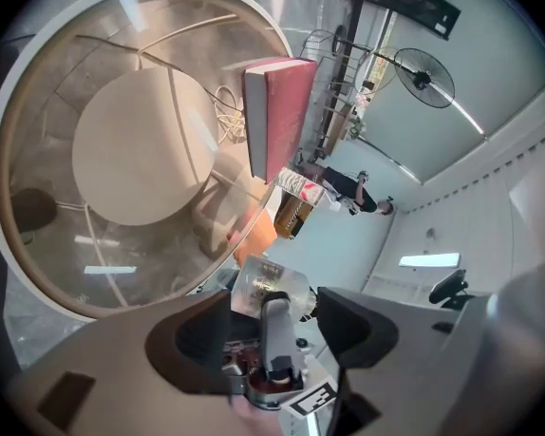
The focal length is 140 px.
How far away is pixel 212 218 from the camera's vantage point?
65.4cm

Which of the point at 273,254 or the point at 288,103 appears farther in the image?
the point at 273,254

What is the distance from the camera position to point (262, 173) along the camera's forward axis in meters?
0.29

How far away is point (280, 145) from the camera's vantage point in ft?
0.86

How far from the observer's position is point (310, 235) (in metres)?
3.25

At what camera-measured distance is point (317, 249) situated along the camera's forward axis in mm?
3168

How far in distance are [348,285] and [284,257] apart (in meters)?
1.66

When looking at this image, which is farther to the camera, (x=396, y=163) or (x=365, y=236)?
(x=365, y=236)

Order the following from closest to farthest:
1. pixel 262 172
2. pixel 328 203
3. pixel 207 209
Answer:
pixel 262 172 < pixel 328 203 < pixel 207 209

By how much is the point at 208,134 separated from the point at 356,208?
205.9 centimetres

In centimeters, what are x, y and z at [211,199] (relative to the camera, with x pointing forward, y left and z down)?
(64.7, 29.1, -8.6)

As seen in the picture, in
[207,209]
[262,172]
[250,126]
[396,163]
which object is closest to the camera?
[250,126]

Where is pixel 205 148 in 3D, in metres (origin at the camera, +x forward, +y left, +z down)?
(0.453, 0.238, -0.247)

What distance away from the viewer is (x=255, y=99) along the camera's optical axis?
16.0 cm

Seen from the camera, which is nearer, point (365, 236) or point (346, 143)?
point (346, 143)

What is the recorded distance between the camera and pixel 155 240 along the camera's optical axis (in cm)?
66.3

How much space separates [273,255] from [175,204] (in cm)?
290.4

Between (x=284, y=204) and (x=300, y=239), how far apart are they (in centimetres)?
93.0

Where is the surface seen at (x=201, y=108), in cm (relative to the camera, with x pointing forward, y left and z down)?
(34.7, 21.5, -33.2)

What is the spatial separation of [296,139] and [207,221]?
540 mm

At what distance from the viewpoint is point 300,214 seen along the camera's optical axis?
317.0 centimetres

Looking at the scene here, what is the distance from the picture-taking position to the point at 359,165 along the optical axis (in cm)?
295.6

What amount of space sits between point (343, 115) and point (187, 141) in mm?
1920
